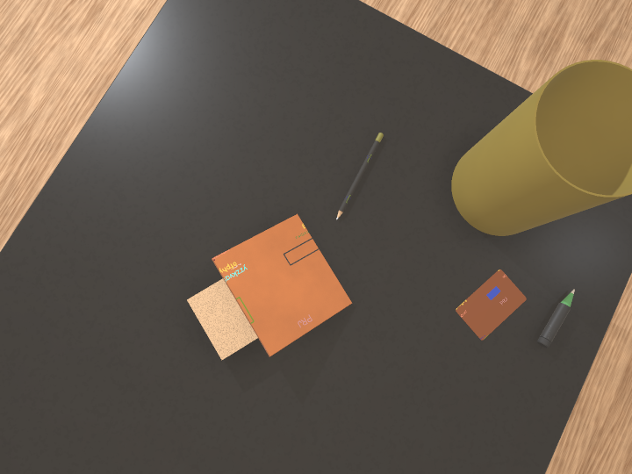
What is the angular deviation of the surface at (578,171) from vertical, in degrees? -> 0
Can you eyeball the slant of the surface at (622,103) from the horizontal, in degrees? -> 90
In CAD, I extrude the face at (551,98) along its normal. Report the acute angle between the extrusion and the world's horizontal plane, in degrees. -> 0
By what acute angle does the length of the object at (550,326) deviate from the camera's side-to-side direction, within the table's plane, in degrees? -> 56
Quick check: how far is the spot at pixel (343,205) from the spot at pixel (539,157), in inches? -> 10.7
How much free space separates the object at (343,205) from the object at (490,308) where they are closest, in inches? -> 7.8
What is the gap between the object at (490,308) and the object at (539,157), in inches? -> 1.8
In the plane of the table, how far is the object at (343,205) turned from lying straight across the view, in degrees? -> 63
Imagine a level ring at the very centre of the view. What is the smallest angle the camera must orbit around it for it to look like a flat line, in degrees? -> 81
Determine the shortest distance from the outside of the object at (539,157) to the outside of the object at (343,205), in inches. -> 4.3
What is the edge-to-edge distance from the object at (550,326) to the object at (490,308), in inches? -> 1.5
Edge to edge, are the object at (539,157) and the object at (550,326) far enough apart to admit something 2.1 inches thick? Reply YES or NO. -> YES
